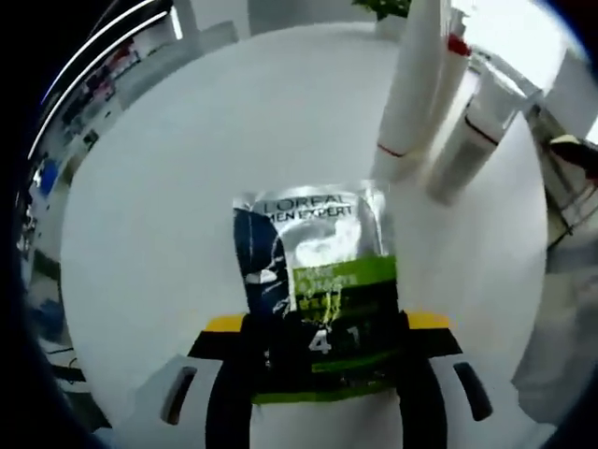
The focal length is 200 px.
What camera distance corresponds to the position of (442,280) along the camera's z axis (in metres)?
0.126

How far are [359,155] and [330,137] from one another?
0.120 feet

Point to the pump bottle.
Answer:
[451, 70]

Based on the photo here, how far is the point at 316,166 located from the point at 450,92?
0.131 meters

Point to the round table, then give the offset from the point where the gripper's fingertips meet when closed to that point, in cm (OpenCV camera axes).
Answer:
(168,187), offset (-16.1, -9.7, 4.4)

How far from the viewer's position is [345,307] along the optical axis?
0.119 m

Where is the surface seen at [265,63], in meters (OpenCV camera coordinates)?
(-0.112, -0.358, 0.302)

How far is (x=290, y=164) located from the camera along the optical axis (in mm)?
170

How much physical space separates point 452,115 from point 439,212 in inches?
8.09

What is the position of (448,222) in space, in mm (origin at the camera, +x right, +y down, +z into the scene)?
(113, -7, 145)

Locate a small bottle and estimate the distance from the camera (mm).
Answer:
(472, 140), 88 mm

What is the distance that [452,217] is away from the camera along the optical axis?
0.482ft

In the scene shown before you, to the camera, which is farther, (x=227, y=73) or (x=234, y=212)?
(x=227, y=73)

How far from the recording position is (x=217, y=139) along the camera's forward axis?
192mm

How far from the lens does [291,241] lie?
0.139 meters

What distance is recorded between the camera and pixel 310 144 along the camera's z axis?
0.592ft

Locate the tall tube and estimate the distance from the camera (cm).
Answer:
(411, 89), 8.3 cm

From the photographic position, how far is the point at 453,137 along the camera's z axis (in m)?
0.100

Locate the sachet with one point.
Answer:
[318,285]

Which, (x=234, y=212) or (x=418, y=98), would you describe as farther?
(x=234, y=212)

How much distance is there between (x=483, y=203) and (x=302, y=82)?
29.3 centimetres

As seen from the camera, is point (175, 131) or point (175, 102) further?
point (175, 102)
